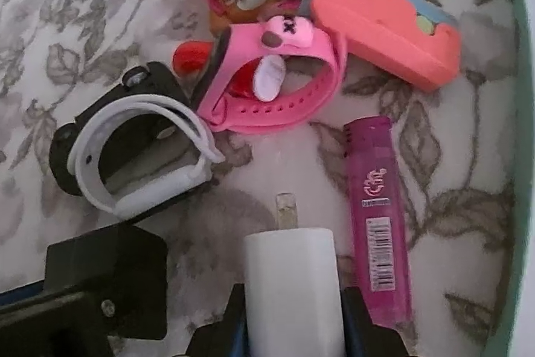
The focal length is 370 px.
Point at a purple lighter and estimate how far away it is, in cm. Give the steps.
Pixel: (371, 168)
Edge pixels: (352, 224), (402, 219)
Span in the image = sqrt((402 - 352)^2 + (224 - 219)^2) = 50 px
True span ≈ 1.9 cm
Depth = focal length * true span / span in the image = 370 * 1.9 / 50 = 14.1 cm
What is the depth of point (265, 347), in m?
0.097
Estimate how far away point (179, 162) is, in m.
0.149
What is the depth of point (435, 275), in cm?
13.3
